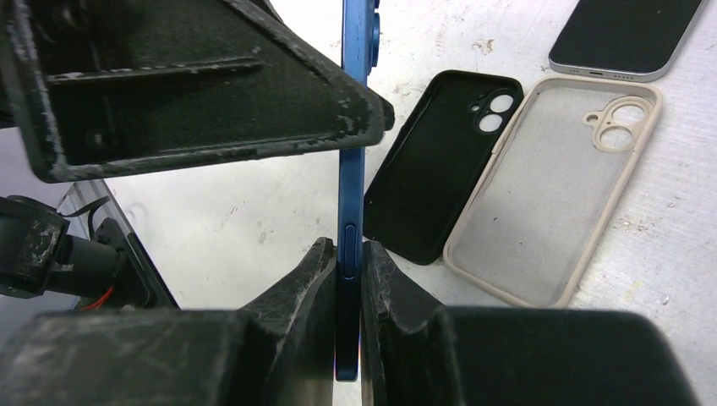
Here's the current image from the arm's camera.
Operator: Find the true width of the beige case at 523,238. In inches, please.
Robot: about 3.1 inches
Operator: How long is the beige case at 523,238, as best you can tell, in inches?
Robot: about 6.1 inches
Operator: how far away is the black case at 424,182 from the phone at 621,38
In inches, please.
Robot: about 6.2 inches
